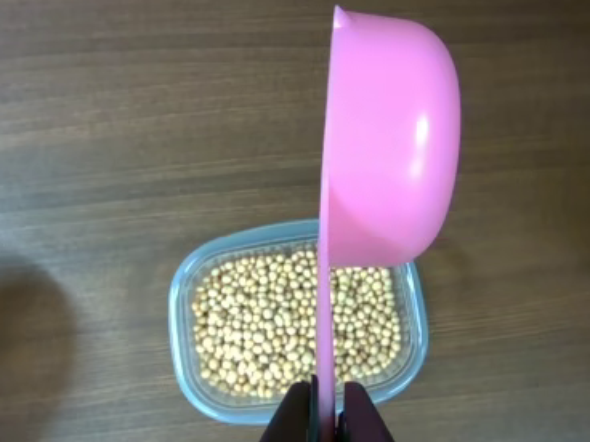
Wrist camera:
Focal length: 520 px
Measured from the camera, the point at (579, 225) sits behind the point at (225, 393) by 73 mm.
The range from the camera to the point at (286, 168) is 423 mm.
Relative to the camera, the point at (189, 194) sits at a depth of 420 mm.
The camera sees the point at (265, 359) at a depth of 340 mm.
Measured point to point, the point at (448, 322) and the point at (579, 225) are 138 mm apart.
